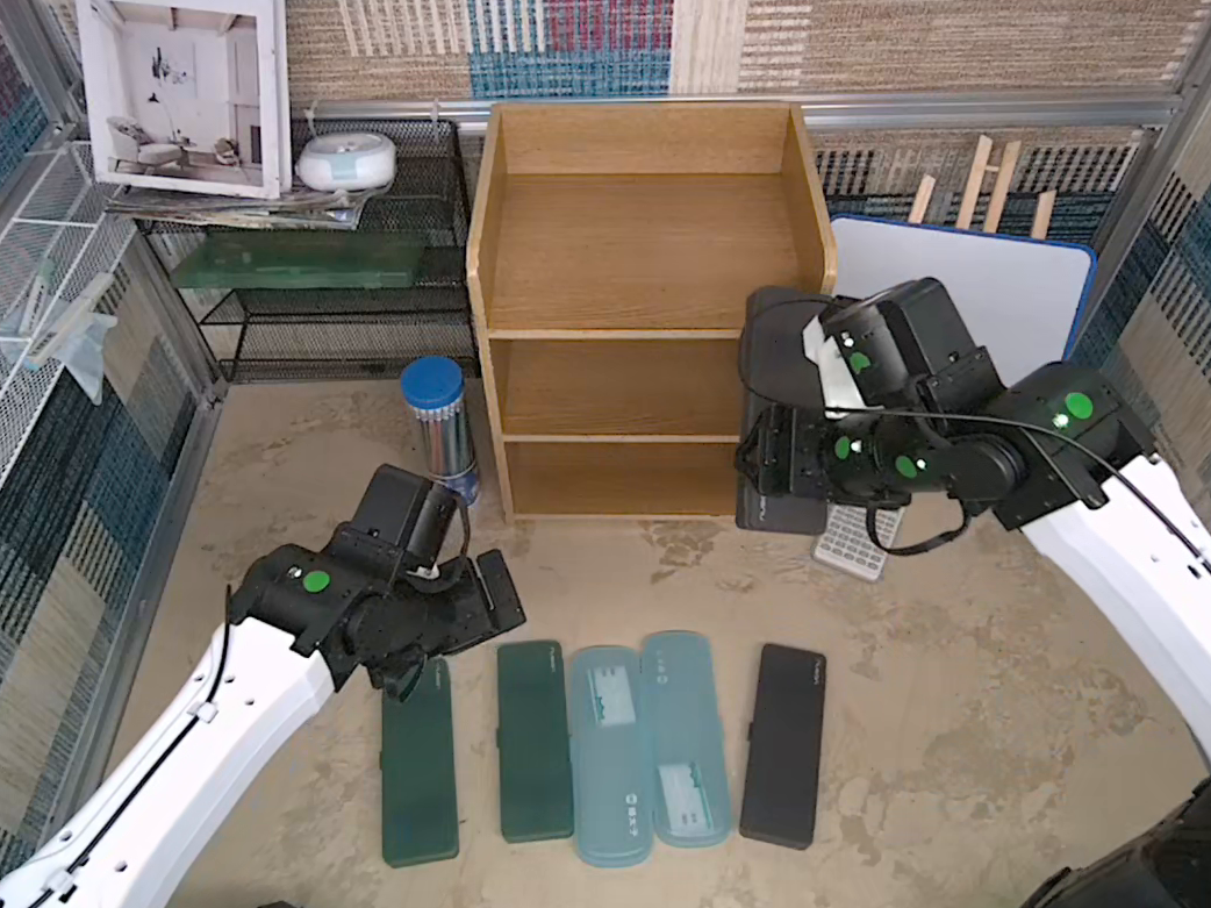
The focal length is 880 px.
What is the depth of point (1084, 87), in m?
0.965
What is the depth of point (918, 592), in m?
1.007
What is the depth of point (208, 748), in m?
0.454
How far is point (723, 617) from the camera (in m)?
0.995
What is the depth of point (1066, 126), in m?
1.005
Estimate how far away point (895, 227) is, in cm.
100.8
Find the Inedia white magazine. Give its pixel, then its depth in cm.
(186, 18), 79.5 cm
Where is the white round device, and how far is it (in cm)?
(328, 162), 87.3 cm
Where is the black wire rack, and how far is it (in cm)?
(398, 290), 95.9 cm
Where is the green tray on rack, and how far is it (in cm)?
(224, 259), 100.8 cm
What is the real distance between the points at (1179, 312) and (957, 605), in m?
0.419
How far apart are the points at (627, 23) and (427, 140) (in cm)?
24.4
